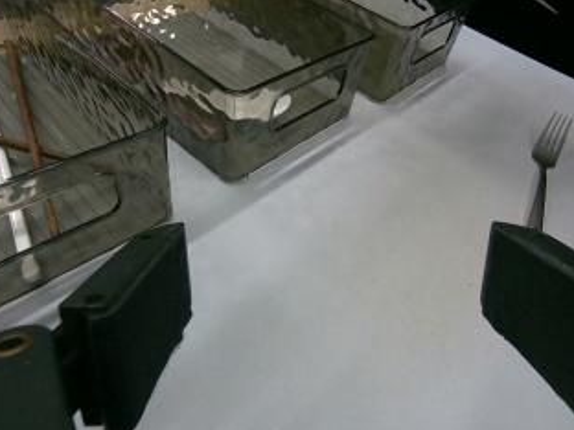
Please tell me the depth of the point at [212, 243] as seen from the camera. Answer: ~0.256 m
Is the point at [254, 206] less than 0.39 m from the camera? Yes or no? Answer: yes
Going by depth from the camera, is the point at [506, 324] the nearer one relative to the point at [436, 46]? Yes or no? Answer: yes
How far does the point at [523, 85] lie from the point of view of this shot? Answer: ~0.462 m
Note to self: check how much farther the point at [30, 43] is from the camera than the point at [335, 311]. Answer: ~0.091 m
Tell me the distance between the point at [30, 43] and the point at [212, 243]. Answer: ~0.233 m
